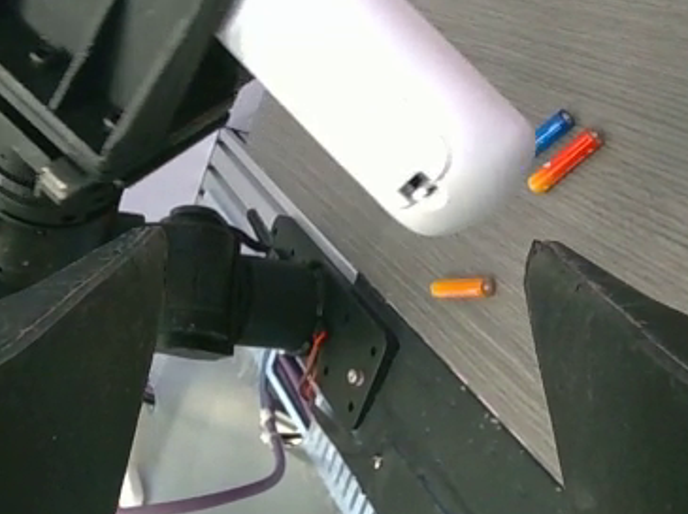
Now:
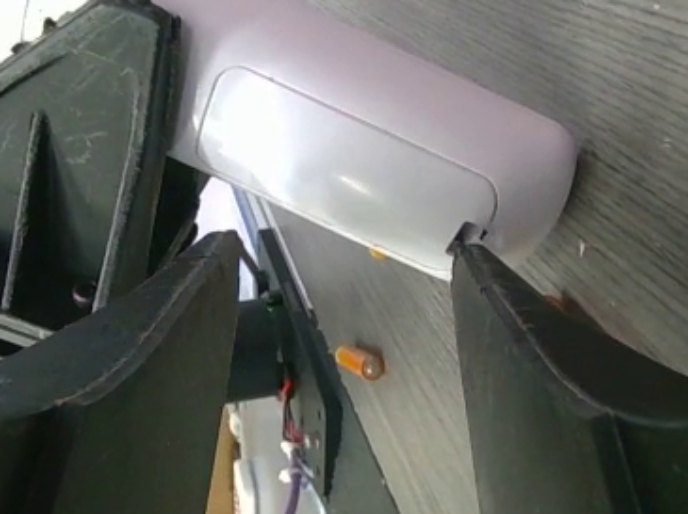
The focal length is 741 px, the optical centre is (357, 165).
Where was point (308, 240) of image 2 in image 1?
[373, 213]
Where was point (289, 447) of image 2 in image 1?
[275, 410]
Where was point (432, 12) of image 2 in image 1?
[647, 22]
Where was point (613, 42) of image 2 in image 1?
out of view
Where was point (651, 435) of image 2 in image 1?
on the gripper
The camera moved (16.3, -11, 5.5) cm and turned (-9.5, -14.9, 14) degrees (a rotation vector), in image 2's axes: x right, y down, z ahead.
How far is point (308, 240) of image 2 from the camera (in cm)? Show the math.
In image 1: (373, 213)
Lens distortion: small
With the camera's turn undone = (373, 213) rotated by (9.5, 14.9, -14) degrees = (567, 60)
Disparity in x = 567 − 308 = 259 px
Pixels from centre = 567 − 357 = 210 px
Depth = (focal length × move right − pixels from centre × move ahead) ÷ disparity = (741 × 16.3 − 210 × 5.5) ÷ 259 = (12078.3 − 1155) ÷ 259 = 10923.3 ÷ 259 = 42.2 cm
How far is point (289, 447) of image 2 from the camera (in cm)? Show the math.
In image 1: (275, 410)
Lens distortion: small
With the camera's turn undone = (275, 410) rotated by (9.5, 14.9, -14) degrees = (513, 271)
Disparity in x = 513 − 289 = 224 px
Pixels from centre = 513 − 357 = 156 px
Depth = (focal length × move right − pixels from centre × move ahead) ÷ disparity = (741 × 16.3 − 156 × 5.5) ÷ 224 = (12078.3 − 858) ÷ 224 = 11220.3 ÷ 224 = 50.1 cm
